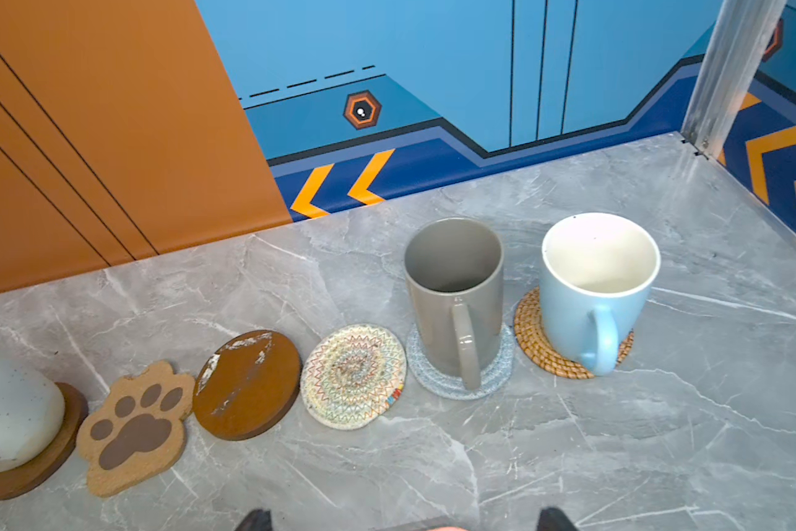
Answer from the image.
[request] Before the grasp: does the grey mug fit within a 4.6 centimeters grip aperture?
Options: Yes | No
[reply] No
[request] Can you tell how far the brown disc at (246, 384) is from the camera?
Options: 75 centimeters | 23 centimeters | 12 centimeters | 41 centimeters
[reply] 41 centimeters
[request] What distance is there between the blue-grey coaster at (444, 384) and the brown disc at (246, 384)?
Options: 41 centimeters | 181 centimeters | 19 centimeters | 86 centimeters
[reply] 19 centimeters
